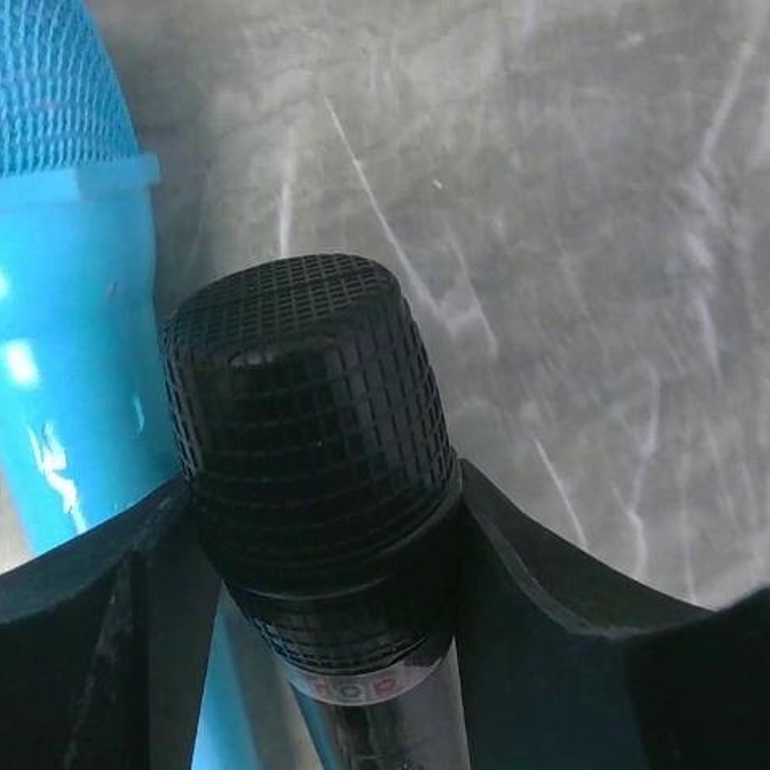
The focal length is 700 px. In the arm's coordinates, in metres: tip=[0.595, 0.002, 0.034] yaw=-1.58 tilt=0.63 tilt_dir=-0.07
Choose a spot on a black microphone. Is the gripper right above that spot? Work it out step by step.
Black microphone: at (318, 457)
Going straight down, the gripper lands at: (335, 469)
Error right in the image ~ -0.002 m
Error up in the image ~ 0.022 m
Image right, in the arm's axes = (cos(yaw), sin(yaw)) = (cos(-1.58), sin(-1.58)) = (-0.009, -1.000)
Image up, in the arm's axes = (-sin(yaw), cos(yaw)) = (1.000, -0.009)
Move = error right * image right + error up * image up = -0.002 * (-0.009, -1.000) + 0.022 * (1.000, -0.009) = (0.022, 0.002) m
Target = tip + move = (0.595, 0.002) + (0.022, 0.002) = (0.617, 0.004) m
Length of the move = sqrt(0.022**2 + 0.002**2) = 0.022 m
Lined up (within 0.02 m)? 0.022 >= 0.02, so no
